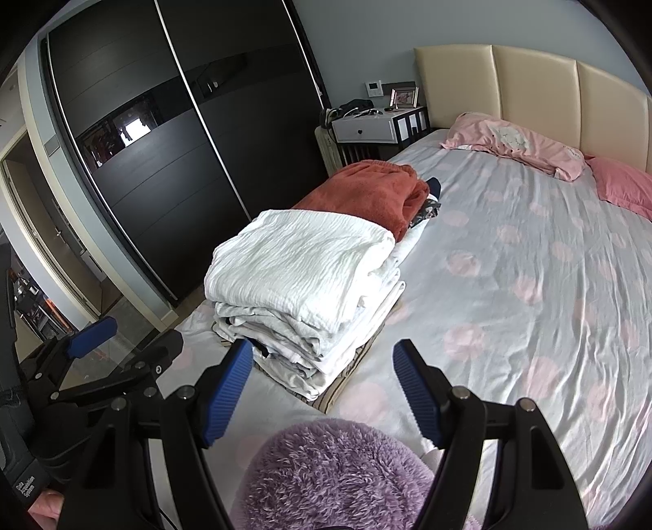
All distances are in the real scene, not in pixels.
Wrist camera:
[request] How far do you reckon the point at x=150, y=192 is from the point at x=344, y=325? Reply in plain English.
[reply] I'd say 134.7 cm.
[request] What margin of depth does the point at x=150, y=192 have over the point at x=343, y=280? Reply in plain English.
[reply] It's 79.0 cm deeper.
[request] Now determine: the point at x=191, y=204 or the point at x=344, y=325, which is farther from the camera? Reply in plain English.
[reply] The point at x=191, y=204, by depth.
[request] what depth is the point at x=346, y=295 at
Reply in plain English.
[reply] About 28.1 cm.
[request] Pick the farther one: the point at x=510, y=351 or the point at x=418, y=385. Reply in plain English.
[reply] The point at x=510, y=351 is deeper.
